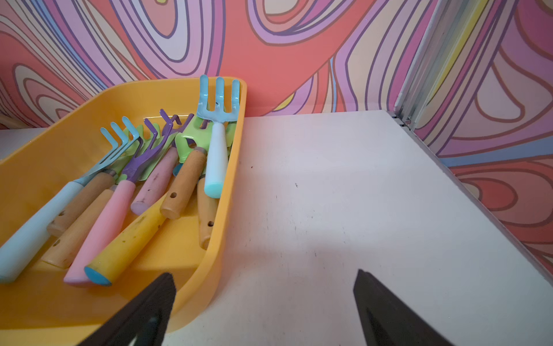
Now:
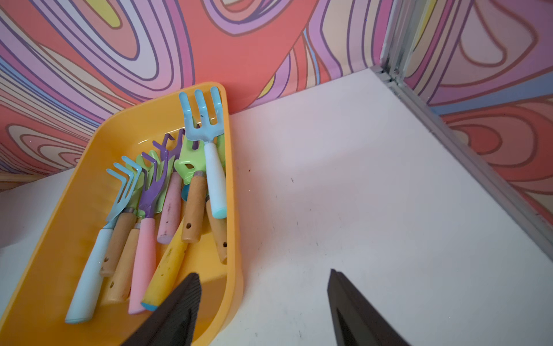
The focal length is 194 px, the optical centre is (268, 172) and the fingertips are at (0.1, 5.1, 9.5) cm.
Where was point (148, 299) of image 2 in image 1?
[96, 265]
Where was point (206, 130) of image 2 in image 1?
[218, 114]
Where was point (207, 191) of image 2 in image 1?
[204, 168]
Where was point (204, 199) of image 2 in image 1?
[198, 175]
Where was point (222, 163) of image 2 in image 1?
[228, 146]
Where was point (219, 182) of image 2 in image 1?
[220, 161]
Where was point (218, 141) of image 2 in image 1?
[228, 128]
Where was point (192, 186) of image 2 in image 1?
[189, 159]
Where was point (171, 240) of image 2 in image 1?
[147, 209]
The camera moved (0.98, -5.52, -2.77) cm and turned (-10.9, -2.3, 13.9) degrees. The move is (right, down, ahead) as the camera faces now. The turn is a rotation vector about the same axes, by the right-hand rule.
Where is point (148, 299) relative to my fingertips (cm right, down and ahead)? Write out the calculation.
In image 1: (96, 265)
Lens distortion: small, but non-square pixels can throw off triangulation
Depth by eye ≈ 20.9 cm
Right of the camera ≈ -12.9 cm
Down from the camera ≈ 12.8 cm
From the fingertips = (right, down, depth) - fingertips = (-12.9, 12.8, 20.9) - (0.1, 5.1, 9.5) = (-13.0, 7.7, 11.4) cm
Between the fingers? no
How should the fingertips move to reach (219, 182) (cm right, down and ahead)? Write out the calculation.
In image 1: (220, 161)
Lens distortion: small
Corrected for the turn = (220, 161) rotated by (10.9, 2.3, -13.9) degrees = (221, 135)
Shift in y = 135 - 182 = -47 px
Pixels from centre = 135 - 172 = -37 px
Depth = (focal length × move down - pixels from centre × move ahead) / shift = (194 × (-5.52) - (-37) × (-2.77)) / (-47) = (-1070.88 - 102.49) / (-47) = -1173.37 / (-47) = 25.0 cm
Right of the camera = (x - centre x) × depth / focal length = (219 - 268) × 25.0 / 194 = -6.3 cm
Down from the camera = (y - centre y) × depth / focal length = (182 - 172) × 25.0 / 194 = 1.3 cm
From the fingertips = (right, down, depth) - fingertips = (-6.3, 1.3, 25.0) - (0.1, 5.1, 9.5) = (-6.4, -3.8, 15.5) cm
Between the fingers? no
